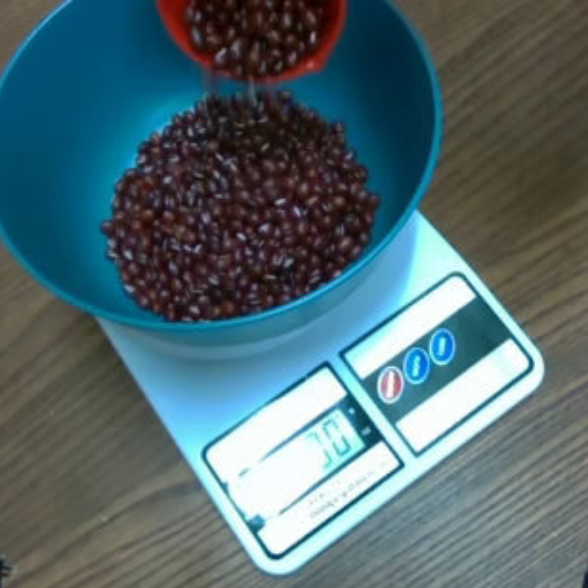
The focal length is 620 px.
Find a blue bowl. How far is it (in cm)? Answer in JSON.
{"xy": [100, 77], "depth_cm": 26.8}
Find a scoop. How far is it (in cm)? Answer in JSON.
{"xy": [312, 67], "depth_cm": 20.7}
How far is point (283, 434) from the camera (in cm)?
26.4
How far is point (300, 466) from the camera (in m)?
0.260
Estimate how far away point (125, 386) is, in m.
0.298
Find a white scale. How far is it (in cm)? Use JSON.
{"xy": [312, 419], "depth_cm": 26.5}
